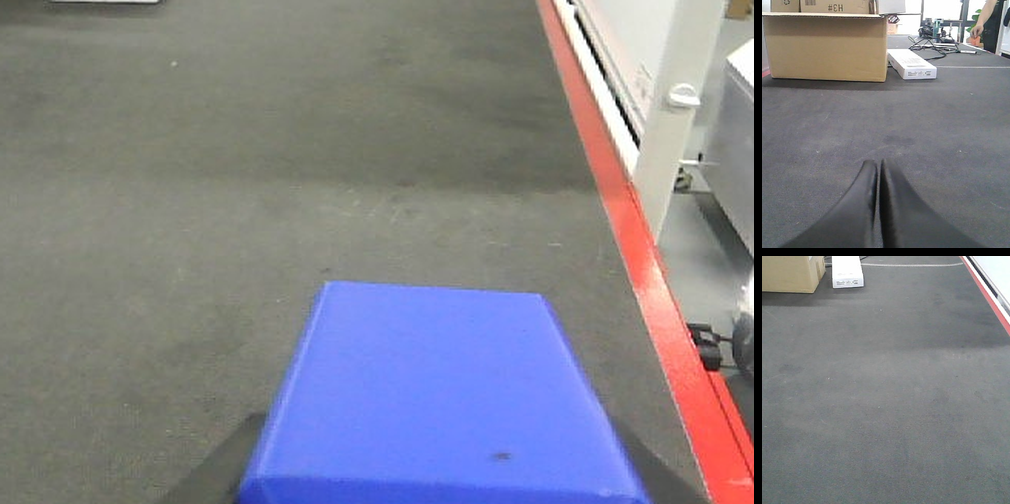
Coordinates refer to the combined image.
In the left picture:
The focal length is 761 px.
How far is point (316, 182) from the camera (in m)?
0.675
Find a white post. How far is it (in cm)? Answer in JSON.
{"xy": [685, 74], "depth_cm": 63.2}
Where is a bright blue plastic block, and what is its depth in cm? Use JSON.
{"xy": [438, 414], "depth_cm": 9.9}
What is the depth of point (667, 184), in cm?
70.0
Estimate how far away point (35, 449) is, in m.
0.415
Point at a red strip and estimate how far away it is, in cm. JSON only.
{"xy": [635, 259], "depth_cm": 59.9}
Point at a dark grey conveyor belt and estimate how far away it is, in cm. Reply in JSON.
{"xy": [253, 167], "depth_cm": 68.9}
